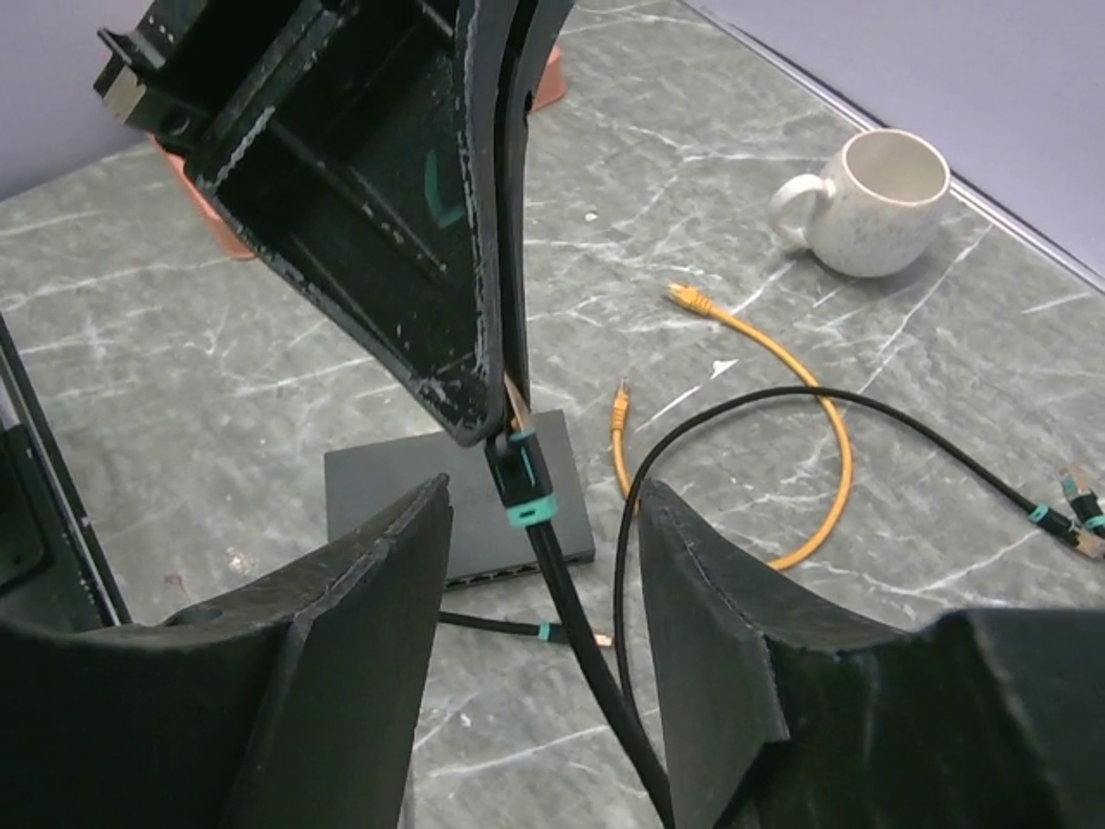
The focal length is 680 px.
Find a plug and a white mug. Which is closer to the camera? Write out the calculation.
Plug: pixel (524, 475), depth ≈ 16.2 cm
White mug: pixel (872, 204), depth ≈ 47.1 cm
Compare the depths: 16.2 < 47.1
Answer: plug
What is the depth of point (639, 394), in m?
0.491
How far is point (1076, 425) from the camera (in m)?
0.480
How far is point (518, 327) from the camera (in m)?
0.165
